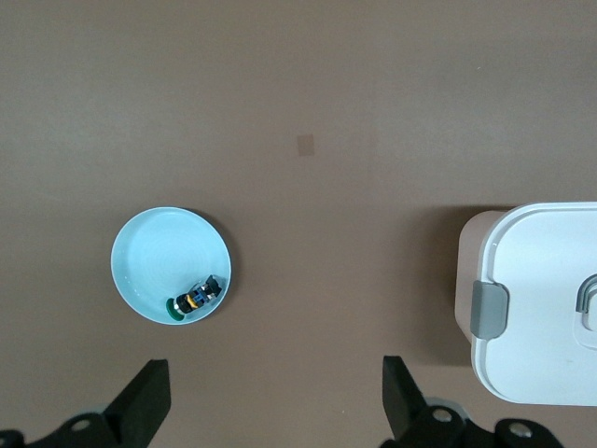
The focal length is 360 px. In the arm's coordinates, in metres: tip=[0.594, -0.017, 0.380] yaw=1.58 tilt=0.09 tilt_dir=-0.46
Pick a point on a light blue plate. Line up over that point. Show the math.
Light blue plate: at (166, 251)
Going straight down, the gripper lands at: (305, 224)
Gap right in the image ≈ -0.217 m
Gap up in the image ≈ -0.040 m
Image right, in the arm's axes = (cos(yaw), sin(yaw)) = (cos(1.58), sin(1.58)) = (-0.009, 1.000)
Image up, in the arm's axes = (-sin(yaw), cos(yaw)) = (-1.000, -0.009)
Move = gap right × image right + gap up × image up = -0.217 × (-0.009, 1.000) + (-0.040) × (-1.000, -0.009) = (0.042, -0.217) m
Goal = tip + move = (0.594, -0.017) + (0.042, -0.217) = (0.636, -0.234) m
Length of the move = √(0.042² + (-0.217)²) = 0.221 m
Lined up already (within 0.02 m)? 0.221 ≥ 0.02, so no
